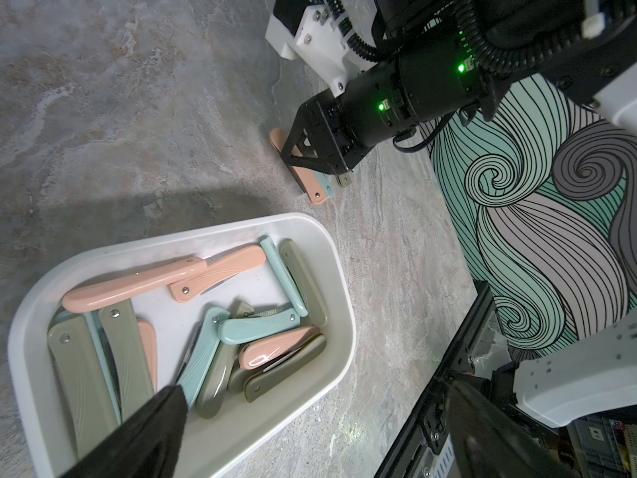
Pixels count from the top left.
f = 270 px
**Of the white storage box located at [334, 257] and the spot at [373, 188], which is a longer way from the camera? Format: JSON**
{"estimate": "spot at [373, 188]"}

**the spot at [471, 161] further from lens than the pink fruit knife located at [311, 187]
Format: JSON**
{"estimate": true}

**So how far away from us is the spot at [609, 277] in this picture? (Unit: cm) Roughly is fine. Format: JSON**
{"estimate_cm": 53}

**The white storage box located at [334, 257] from the pink fruit knife located at [311, 187], distance? (Unit: cm) Roughly is fine. Format: JSON**
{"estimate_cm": 10}

